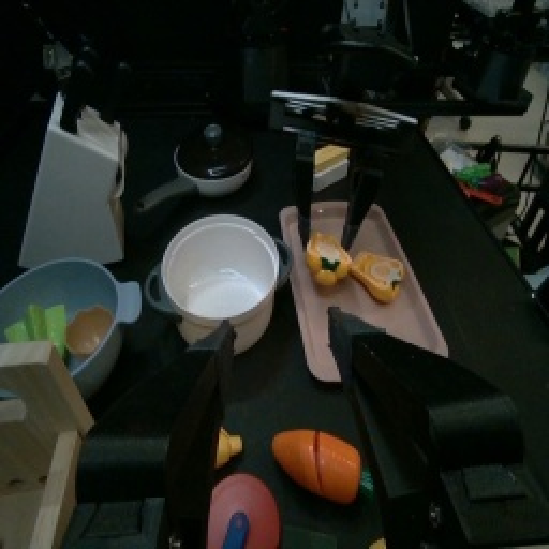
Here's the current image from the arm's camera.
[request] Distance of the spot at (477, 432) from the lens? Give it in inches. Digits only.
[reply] 2.8
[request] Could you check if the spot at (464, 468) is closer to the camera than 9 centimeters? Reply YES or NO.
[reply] YES
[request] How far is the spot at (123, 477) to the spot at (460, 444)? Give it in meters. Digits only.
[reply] 0.071
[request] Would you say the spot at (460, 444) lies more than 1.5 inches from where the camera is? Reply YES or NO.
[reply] YES
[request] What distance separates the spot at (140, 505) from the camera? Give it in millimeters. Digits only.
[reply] 69
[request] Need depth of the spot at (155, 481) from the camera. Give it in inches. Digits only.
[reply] 2.7
